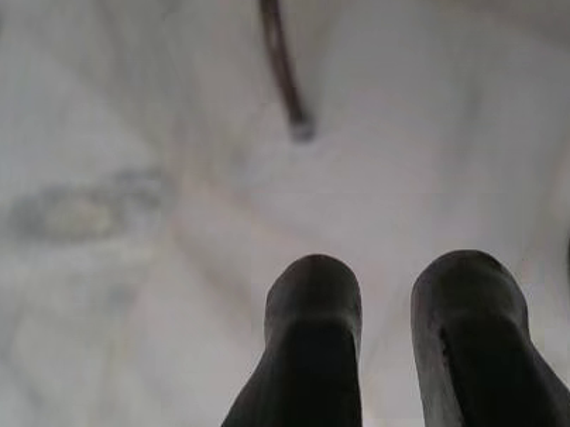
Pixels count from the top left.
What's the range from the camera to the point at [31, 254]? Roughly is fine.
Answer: 79 cm
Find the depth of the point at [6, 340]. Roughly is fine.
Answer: 81 cm
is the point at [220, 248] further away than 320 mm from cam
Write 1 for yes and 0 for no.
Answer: 1
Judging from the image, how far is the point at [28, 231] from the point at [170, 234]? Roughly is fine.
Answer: 22 cm
